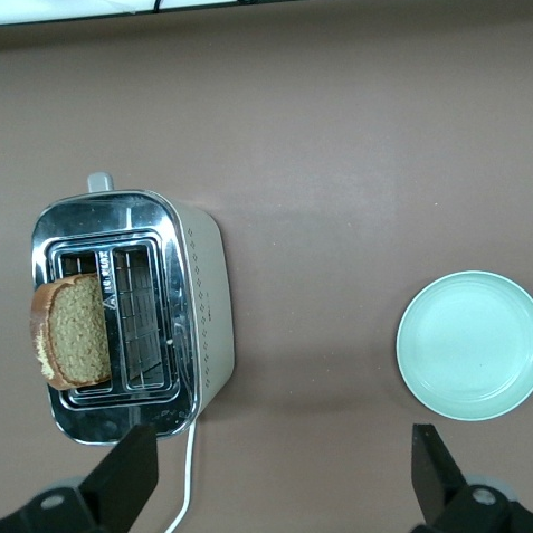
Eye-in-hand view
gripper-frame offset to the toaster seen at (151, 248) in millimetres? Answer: left: 145 mm / up: 60 mm / forward: 256 mm
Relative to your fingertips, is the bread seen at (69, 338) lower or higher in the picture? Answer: higher
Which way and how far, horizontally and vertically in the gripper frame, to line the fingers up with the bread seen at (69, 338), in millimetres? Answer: left: 214 mm / down: 21 mm
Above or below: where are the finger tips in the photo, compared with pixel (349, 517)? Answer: above
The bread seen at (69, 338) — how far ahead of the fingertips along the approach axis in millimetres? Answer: approximately 230 mm
